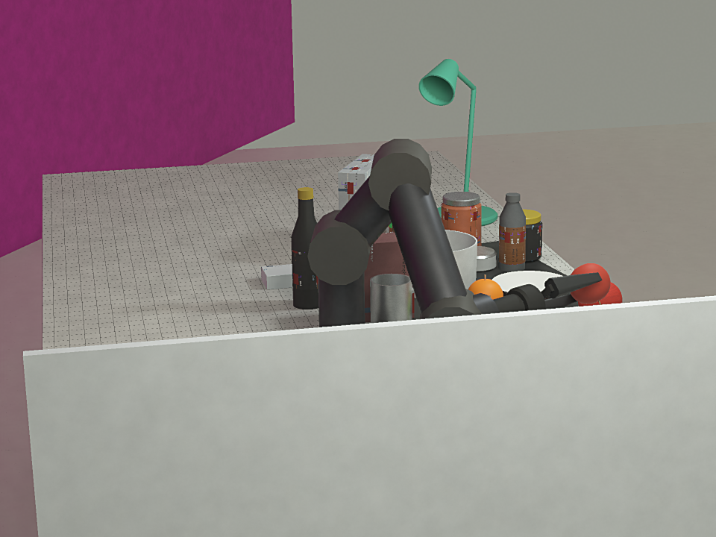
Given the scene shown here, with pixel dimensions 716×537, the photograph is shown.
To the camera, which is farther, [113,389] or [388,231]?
[388,231]

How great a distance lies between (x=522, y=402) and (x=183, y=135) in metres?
4.887

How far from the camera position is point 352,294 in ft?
8.607

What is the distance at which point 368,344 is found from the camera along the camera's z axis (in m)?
2.233

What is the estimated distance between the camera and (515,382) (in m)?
2.296

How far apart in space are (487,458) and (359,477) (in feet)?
0.650

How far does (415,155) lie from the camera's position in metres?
2.536

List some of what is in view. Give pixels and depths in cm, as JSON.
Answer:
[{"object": "jar", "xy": [462, 213], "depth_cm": 324.5}]

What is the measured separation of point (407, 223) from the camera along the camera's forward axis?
251.0 centimetres

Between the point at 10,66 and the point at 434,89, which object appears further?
the point at 10,66

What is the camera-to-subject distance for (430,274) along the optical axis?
246.1 cm

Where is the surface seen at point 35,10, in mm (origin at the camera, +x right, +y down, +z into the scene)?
(-1229, -984, 5829)

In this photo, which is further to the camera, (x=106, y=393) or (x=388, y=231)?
(x=388, y=231)

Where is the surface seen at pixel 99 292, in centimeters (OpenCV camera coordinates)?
(-51.8, 4.9, 306.7)

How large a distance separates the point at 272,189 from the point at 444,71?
730 millimetres

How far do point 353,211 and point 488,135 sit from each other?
5.226 m

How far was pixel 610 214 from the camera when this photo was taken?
622.4cm

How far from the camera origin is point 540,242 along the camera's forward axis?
3.214 m
